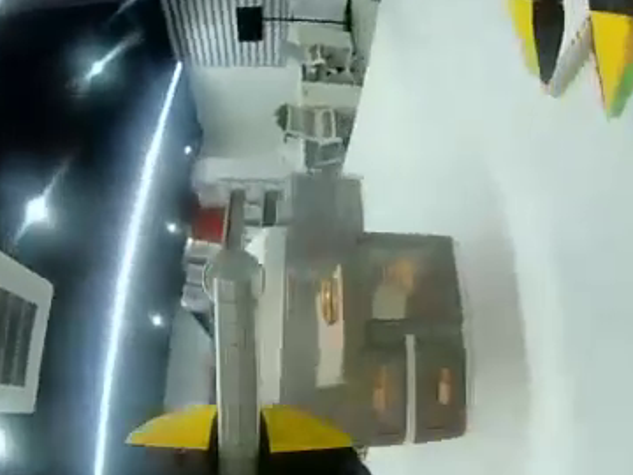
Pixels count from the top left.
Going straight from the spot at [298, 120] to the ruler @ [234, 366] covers 13.2 ft.
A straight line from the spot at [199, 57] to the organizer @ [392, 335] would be 18.4 ft long.
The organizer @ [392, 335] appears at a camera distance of 1.2 ft.
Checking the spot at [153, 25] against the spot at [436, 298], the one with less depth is the spot at [436, 298].
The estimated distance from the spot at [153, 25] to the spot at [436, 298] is 17.2 ft.
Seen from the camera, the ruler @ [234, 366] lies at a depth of 0.3 ft.
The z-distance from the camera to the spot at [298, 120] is 12.7 ft.
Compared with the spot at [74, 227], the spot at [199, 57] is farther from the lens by 6.7 ft.
